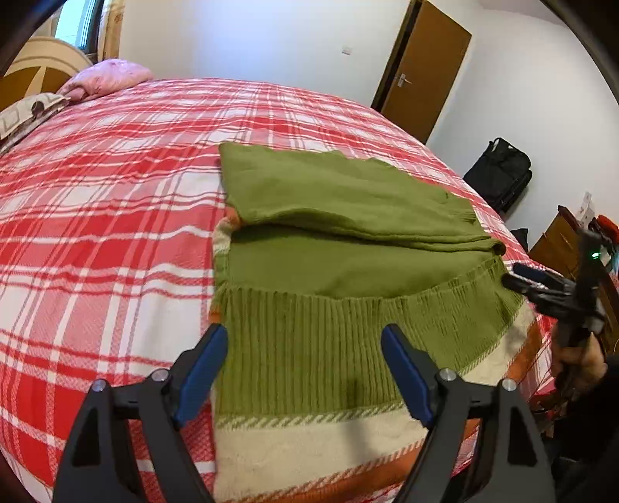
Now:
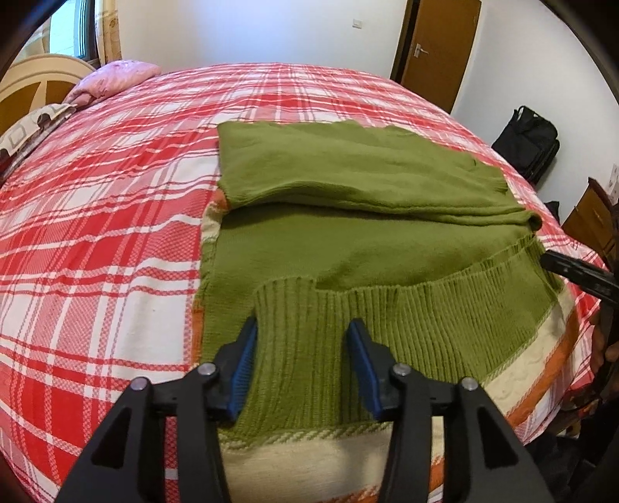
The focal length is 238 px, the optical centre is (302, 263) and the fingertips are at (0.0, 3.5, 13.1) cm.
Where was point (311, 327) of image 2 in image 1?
[313, 328]
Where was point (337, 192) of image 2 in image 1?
[331, 219]
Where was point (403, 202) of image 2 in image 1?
[384, 230]
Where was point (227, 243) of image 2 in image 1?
[237, 256]
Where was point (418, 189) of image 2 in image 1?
[396, 219]
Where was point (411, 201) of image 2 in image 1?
[391, 230]
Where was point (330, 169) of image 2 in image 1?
[323, 198]
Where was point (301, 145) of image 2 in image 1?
[296, 173]
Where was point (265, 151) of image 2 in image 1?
[265, 175]
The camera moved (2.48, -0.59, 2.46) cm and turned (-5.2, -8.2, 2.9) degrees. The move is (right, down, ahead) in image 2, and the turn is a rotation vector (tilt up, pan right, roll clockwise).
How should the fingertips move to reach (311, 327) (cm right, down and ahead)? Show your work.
Same point in image 1: (313, 328)
Lens distortion: small
Without the rotation = (313, 328) rotated by (5.2, 8.2, -2.9) degrees = (350, 305)
Disparity in x = 350 - 311 = 39 px
Pixels from centre = 350 - 302 = 48 px
Depth = (focal length · move right - pixels from centre · move ahead) / disparity = (238 · 2.48 - 48 · 2.46) / 39 = (590.24 - 118.08) / 39 = 472.16 / 39 = 12.1 cm
Right of the camera = (x - centre x) · depth / focal length = (311 - 302) · 12.1 / 238 = 0.5 cm
Down from the camera = (y - centre y) · depth / focal length = (327 - 263) · 12.1 / 238 = 3.3 cm
From the fingertips = (right, down, depth) - fingertips = (0.5, 3.3, 12.1) - (0.0, 3.5, 13.1) = (0.5, -0.2, -1.0) cm
Between the fingers? yes
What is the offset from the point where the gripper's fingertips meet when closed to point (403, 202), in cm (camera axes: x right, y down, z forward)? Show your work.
Same point in image 1: (384, 230)
Lens distortion: too large to triangulate
Estimated depth ≈ 17.7 cm
Right of the camera ≈ 8.2 cm
Down from the camera ≈ -5.0 cm
From the fingertips = (right, down, depth) - fingertips = (8.2, -5.0, 17.7) - (0.0, 3.5, 13.1) = (8.2, -8.5, 4.6) cm
Between the fingers? no
